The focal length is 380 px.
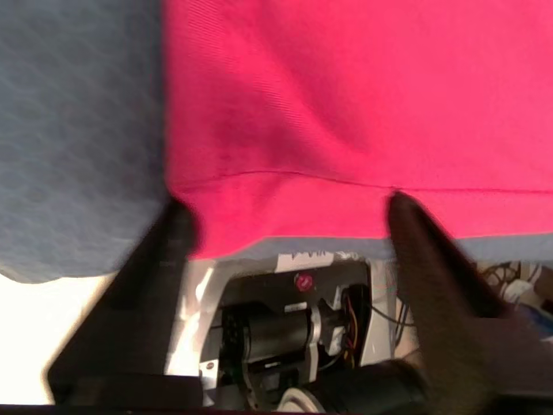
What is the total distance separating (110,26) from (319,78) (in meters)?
0.06

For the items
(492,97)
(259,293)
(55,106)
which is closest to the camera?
(55,106)

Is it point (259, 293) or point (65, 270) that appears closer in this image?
point (65, 270)

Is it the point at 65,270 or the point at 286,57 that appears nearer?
the point at 286,57

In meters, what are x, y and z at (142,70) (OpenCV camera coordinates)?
(-0.034, -0.035, 0.095)

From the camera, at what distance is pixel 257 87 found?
104 millimetres

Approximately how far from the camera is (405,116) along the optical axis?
0.423ft

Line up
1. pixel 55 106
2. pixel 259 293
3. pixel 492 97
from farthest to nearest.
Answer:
1. pixel 259 293
2. pixel 492 97
3. pixel 55 106

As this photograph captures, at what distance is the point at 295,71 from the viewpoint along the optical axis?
0.11 m

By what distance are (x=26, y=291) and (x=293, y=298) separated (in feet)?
1.55

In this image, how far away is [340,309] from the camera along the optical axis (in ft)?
2.44

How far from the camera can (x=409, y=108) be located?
0.418 ft

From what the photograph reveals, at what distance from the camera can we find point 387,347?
2.341 ft

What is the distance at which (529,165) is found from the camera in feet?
0.55

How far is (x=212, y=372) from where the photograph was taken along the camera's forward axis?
2.002 feet

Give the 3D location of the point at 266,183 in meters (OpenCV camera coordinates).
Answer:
(-0.003, -0.008, 0.127)

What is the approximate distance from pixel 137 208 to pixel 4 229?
0.135ft

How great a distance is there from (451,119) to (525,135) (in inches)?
1.63

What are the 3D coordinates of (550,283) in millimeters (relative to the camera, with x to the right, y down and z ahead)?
(927, 259, 1287)

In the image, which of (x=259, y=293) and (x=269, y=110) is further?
(x=259, y=293)

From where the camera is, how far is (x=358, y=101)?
119 millimetres

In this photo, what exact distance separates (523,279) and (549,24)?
1376 mm
